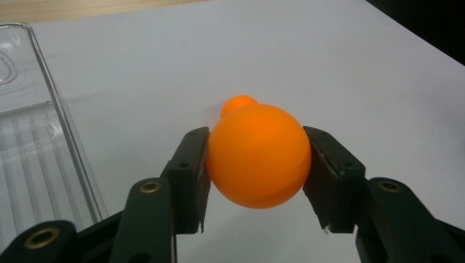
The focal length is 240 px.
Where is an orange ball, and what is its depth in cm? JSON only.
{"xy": [259, 157], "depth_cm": 6.9}
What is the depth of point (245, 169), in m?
0.070
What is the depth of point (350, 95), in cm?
30.5
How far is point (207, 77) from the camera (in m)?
0.266
